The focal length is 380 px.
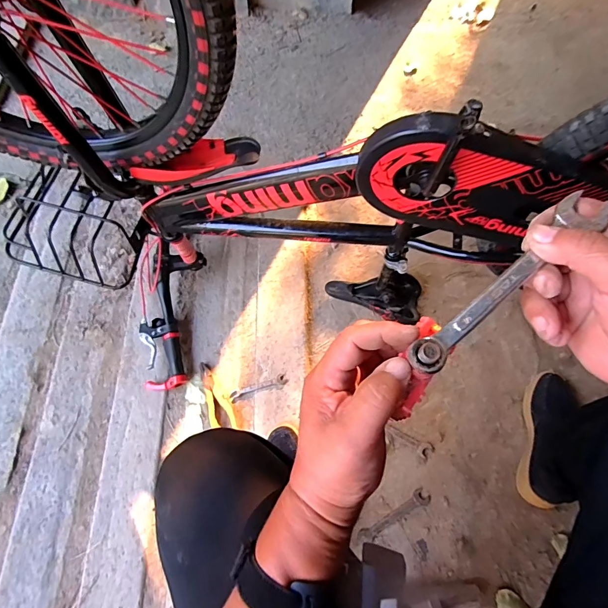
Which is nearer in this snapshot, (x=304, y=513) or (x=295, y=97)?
(x=304, y=513)

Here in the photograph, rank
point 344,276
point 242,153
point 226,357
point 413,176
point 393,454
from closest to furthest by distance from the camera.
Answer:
1. point 413,176
2. point 242,153
3. point 393,454
4. point 226,357
5. point 344,276

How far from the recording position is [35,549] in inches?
27.86

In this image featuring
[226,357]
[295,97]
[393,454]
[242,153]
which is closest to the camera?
[242,153]

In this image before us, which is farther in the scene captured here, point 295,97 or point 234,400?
point 295,97

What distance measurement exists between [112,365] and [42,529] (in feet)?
1.062

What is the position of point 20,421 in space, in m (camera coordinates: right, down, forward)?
(-0.599, 0.249, 0.808)

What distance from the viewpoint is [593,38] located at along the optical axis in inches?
52.91

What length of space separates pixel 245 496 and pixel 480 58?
62.57 inches

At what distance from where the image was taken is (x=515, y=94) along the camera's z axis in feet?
4.042

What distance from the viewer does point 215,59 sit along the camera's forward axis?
395 mm

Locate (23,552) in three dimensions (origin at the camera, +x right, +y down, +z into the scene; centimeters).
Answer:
(-51.8, 45.9, 70.5)

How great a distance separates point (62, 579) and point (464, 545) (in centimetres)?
74.4

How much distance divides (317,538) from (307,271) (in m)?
0.757

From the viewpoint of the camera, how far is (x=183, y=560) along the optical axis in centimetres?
28.9

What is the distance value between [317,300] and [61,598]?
752 millimetres

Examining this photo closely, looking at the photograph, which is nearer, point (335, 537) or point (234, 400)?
point (335, 537)

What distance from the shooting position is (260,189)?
583 mm

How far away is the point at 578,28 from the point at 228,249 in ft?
4.974

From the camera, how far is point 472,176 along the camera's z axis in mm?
435

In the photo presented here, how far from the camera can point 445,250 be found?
2.110 ft

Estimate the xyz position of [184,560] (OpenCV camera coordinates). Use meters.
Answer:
(-0.090, 0.194, 0.288)

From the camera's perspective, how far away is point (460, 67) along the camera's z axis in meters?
1.310
